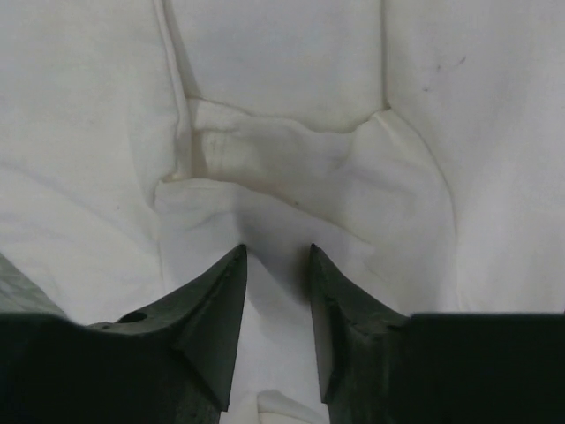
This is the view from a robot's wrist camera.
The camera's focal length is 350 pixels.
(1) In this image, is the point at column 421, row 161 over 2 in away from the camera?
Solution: Yes.
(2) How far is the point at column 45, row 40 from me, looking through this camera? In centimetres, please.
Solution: 11.0 cm.
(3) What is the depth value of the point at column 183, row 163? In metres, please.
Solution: 0.131 m.
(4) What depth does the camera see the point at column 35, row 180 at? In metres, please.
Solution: 0.139 m.
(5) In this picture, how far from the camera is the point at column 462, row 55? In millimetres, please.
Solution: 122 mm.
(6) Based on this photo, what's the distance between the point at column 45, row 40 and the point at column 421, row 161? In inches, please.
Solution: 5.6 in.
